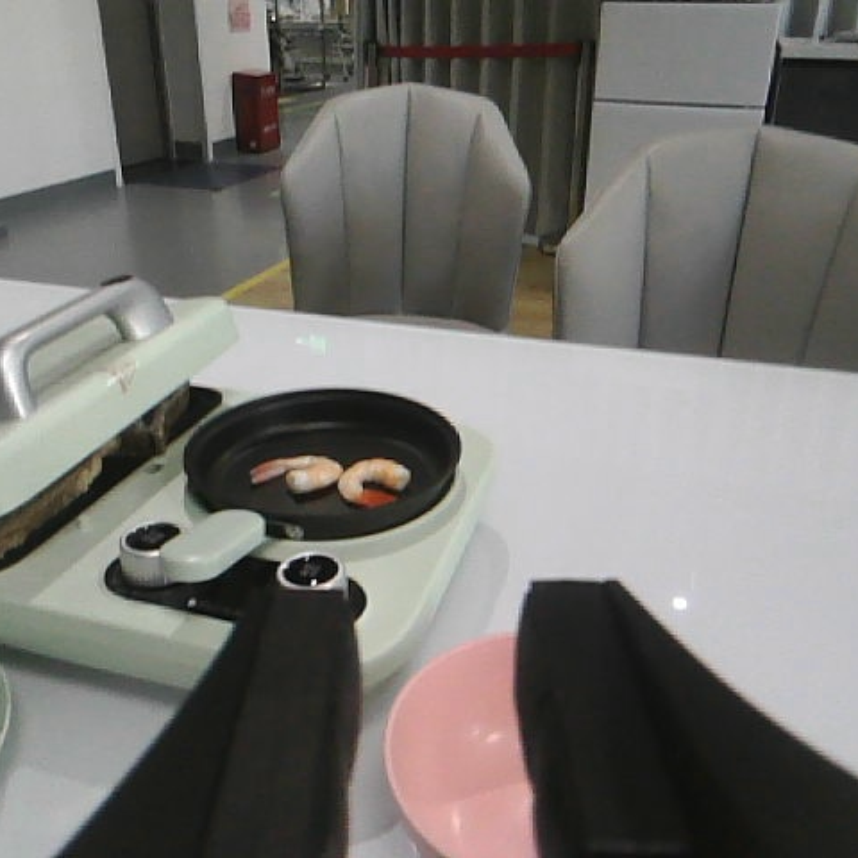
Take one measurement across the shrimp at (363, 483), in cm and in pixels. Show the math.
True size ≈ 4.2 cm
Edges: (338, 487), (409, 478)
Size in pixels = √((409 − 338)² + (487 − 478)²) = 72 px
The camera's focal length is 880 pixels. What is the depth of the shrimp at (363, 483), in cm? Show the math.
Distance = focal length × true size / size in pixels = 880 × 4.2 / 72 = 51.3 cm
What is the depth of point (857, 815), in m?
0.07
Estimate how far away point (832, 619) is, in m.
0.51
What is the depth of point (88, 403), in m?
0.46
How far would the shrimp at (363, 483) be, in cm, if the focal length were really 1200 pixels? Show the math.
Distance = focal length × true size / size in pixels = 1200 × 4.2 / 72 = 70.0 cm
